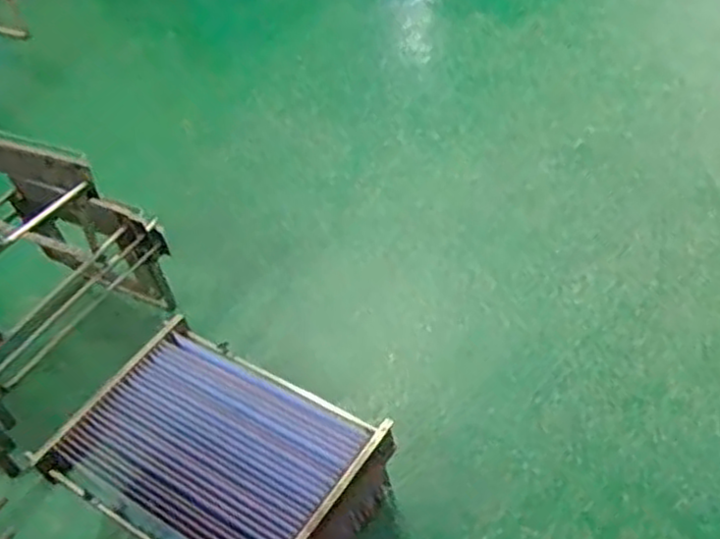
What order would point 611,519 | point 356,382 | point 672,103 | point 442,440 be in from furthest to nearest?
point 672,103 > point 356,382 > point 442,440 > point 611,519

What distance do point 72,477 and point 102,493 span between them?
0.067 m

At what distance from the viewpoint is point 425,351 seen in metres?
1.817

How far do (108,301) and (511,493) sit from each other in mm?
1121

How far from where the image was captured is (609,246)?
1.985 metres

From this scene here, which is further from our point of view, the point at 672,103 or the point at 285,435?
the point at 672,103

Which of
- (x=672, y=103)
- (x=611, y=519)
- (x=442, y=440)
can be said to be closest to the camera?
(x=611, y=519)

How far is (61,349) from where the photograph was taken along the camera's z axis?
6.330 feet

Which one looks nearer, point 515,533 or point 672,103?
point 515,533

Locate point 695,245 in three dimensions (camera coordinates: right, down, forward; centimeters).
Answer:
(91.3, -6.5, 198.0)

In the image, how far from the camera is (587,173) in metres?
2.231

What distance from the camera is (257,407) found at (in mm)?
1555

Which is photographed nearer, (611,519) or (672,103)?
(611,519)

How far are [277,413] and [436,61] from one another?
1.665m

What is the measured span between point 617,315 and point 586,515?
0.548 m

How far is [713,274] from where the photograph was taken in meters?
1.879

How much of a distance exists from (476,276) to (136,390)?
2.927 feet

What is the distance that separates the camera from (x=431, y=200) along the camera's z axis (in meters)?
2.204

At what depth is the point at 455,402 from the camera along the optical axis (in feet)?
5.618

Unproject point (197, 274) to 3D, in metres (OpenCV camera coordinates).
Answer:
(-0.445, 0.017, 2.114)

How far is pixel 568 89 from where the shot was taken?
2512 millimetres

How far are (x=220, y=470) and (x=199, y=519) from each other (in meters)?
0.102

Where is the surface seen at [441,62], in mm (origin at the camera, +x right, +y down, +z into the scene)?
(297, -740, 2733)
